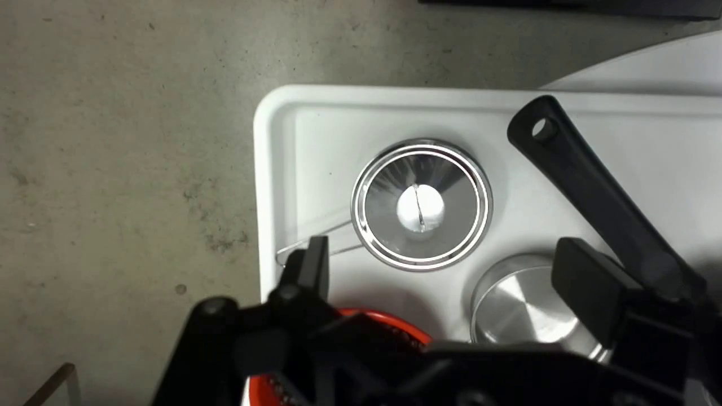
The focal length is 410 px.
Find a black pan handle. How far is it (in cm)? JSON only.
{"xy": [598, 180], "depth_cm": 22.6}
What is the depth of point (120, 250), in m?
1.250
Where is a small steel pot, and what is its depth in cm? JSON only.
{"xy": [519, 305], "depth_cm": 32.3}
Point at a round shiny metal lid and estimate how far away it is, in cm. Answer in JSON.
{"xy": [419, 243], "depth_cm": 30.4}
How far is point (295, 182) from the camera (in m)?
0.328
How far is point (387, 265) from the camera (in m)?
0.339
